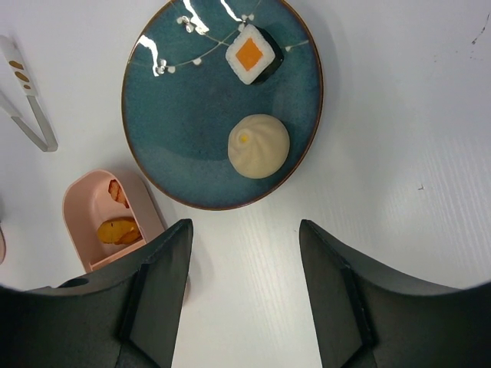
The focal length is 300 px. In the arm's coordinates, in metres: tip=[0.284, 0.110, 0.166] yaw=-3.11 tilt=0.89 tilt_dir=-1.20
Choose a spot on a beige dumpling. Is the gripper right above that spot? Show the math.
Beige dumpling: pixel (258, 139)
Going straight down, the gripper lands at: (307, 199)
Gap right in the picture: about -0.031 m
Gap up in the picture: about 0.054 m
Picture right, in the arm's axes = (cos(yaw), sin(yaw)) = (cos(-3.11), sin(-3.11)) = (-1.000, -0.032)
Picture up, in the arm's axes = (-sin(yaw), cos(yaw)) = (0.032, -1.000)
Move = gap right * picture right + gap up * picture up = -0.031 * (-1.000, -0.032) + 0.054 * (0.032, -1.000) = (0.033, -0.053) m
New position = tip + move = (0.284, 0.110) + (0.033, -0.053) = (0.317, 0.057) m
Length of the move = sqrt(0.033^2 + (-0.053)^2) = 0.062 m
Lined up (within 0.02 m)? 0.062 >= 0.02, so no
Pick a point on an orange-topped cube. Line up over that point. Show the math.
Orange-topped cube: pixel (249, 55)
Going straight down, the gripper lands at: (307, 199)
Gap right in the picture: about -0.043 m
Gap up in the picture: about 0.130 m
Picture right, in the arm's axes = (cos(yaw), sin(yaw)) = (cos(-3.11), sin(-3.11)) = (-1.000, -0.032)
Picture up, in the arm's axes = (-sin(yaw), cos(yaw)) = (0.032, -1.000)
Move = gap right * picture right + gap up * picture up = -0.043 * (-1.000, -0.032) + 0.130 * (0.032, -1.000) = (0.047, -0.129) m
New position = tip + move = (0.284, 0.110) + (0.047, -0.129) = (0.331, -0.019) m
Length of the move = sqrt(0.047^2 + (-0.129)^2) = 0.137 m
Lined up to begin with (within 0.02 m)? 0.137 >= 0.02, so no
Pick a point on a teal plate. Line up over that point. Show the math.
Teal plate: pixel (185, 99)
Going straight down, the gripper lands at: (307, 199)
Gap right in the picture: about -0.127 m
Gap up in the picture: about 0.106 m
Picture right, in the arm's axes = (cos(yaw), sin(yaw)) = (cos(-3.11), sin(-3.11)) = (-1.000, -0.032)
Picture up, in the arm's axes = (-sin(yaw), cos(yaw)) = (0.032, -1.000)
Move = gap right * picture right + gap up * picture up = -0.127 * (-1.000, -0.032) + 0.106 * (0.032, -1.000) = (0.130, -0.102) m
New position = tip + move = (0.284, 0.110) + (0.130, -0.102) = (0.414, 0.008) m
Length of the move = sqrt(0.130^2 + (-0.102)^2) = 0.165 m
Lined up to begin with (within 0.02 m)? 0.165 >= 0.02, so no
